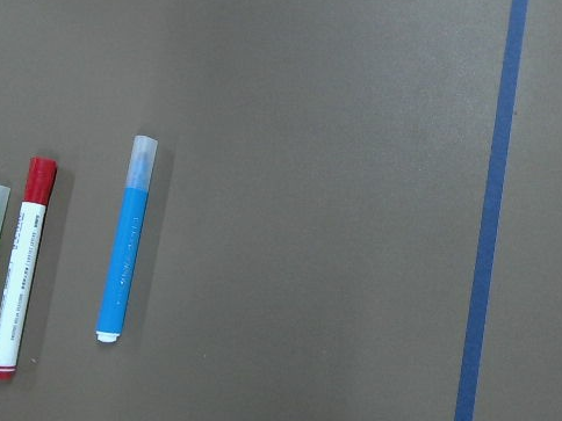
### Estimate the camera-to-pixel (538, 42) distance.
Approx. 13.8 inches.

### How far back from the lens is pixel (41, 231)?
Approx. 14.0 inches.

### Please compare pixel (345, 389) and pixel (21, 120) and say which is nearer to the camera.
Pixel (345, 389).

